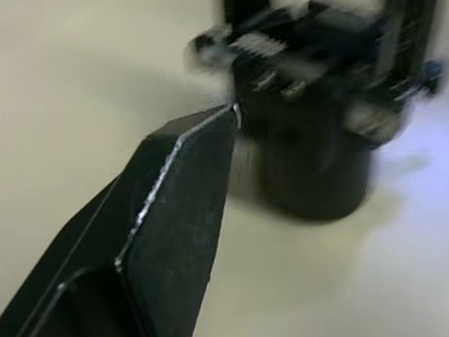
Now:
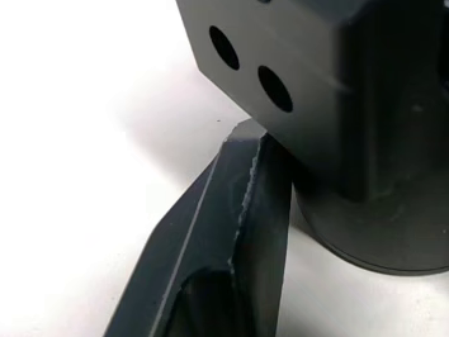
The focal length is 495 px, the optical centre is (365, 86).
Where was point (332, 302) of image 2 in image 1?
[285, 246]
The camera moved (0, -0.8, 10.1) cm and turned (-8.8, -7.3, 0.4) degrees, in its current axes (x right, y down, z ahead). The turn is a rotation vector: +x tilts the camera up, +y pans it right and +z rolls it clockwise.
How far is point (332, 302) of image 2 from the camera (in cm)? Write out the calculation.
In image 1: (285, 246)
Lens distortion: small
Without the rotation = (285, 246) rotated by (8.8, 7.3, -0.4) degrees = (351, 164)
Shift in y = 164 - 302 = -138 px
Pixels from centre = 164 - 86 = 78 px
Depth = (focal length × move down - pixels from centre × move ahead) / shift = (495 × (-0.8) - 78 × 10.1) / (-138) = (-396 - 787.8) / (-138) = -1183.8 / (-138) = 8.6 cm
